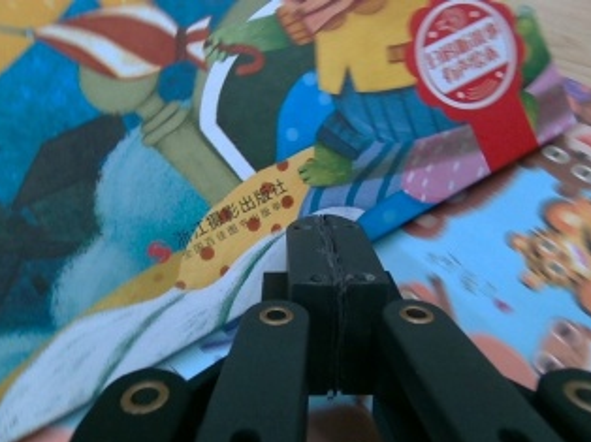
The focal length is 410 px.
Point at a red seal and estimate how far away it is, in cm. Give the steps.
Pixel: (465, 49)
Opposite edges: (420, 92), (520, 77)
Size in the image = √((520 - 420)² + (92 - 77)²) = 101 px
Real size ≈ 3.2 cm
Depth = focal length · real size / size in the image = 410 · 3.2 / 101 = 13.0 cm
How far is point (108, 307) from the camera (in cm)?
11.8
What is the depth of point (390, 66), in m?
0.13
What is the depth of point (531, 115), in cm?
12.6
